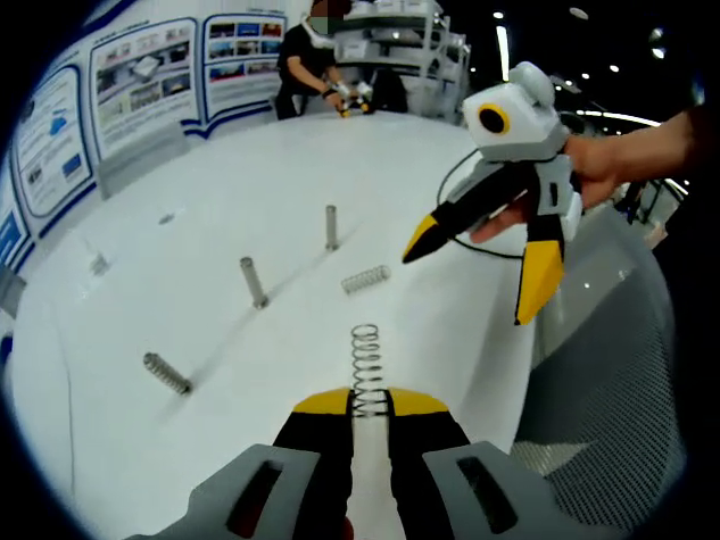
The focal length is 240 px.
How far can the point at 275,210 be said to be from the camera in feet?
1.196

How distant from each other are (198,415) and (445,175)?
62.3 cm

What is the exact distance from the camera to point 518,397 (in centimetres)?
16.6

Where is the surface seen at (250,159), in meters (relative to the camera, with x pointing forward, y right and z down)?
(0.570, -0.302, -0.307)

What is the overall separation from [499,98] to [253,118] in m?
2.578

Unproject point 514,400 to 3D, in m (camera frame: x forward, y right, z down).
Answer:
(0.163, 0.141, 0.119)

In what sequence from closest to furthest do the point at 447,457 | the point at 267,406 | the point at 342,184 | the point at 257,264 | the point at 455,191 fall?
the point at 447,457, the point at 267,406, the point at 455,191, the point at 257,264, the point at 342,184

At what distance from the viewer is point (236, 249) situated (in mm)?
292

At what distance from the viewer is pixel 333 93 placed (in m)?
0.994

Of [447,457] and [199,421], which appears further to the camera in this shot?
[199,421]

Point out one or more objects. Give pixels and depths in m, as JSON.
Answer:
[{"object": "loose spring", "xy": [365, 279], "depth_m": 0.253}, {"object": "white table", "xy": [224, 181], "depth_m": 0.461}]

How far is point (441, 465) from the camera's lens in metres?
0.046

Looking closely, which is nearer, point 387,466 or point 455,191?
point 387,466

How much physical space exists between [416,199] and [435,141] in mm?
587

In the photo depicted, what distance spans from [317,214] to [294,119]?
1072mm

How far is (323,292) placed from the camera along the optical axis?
0.249 metres

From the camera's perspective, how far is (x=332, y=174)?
0.481m

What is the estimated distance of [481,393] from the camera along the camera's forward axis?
172 millimetres
